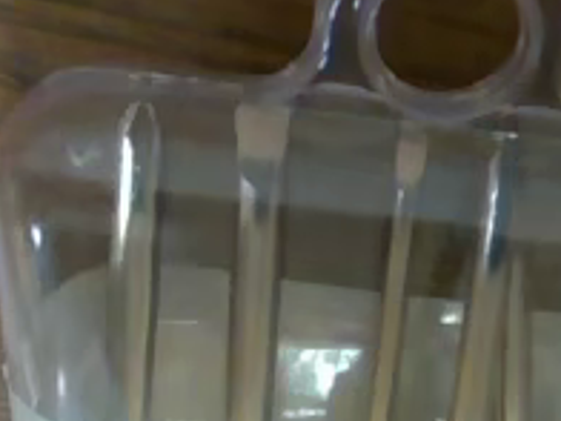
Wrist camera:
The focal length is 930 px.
### Give me the range from the camera to the surface at (519, 41). (in millimetres)
Approx. 94mm.

### how far apart the surface at (299, 27) and the surface at (442, 4)
(in millimetres)
Approx. 15mm.

### I'm wondering how far the surface at (216, 115) is from the surface at (519, 41). (in millimetres)
Approx. 35mm.

